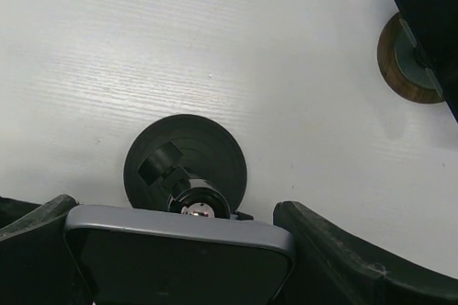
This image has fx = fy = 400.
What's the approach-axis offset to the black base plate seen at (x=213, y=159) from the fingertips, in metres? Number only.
0.151
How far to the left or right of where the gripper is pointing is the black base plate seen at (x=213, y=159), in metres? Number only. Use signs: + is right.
0.028
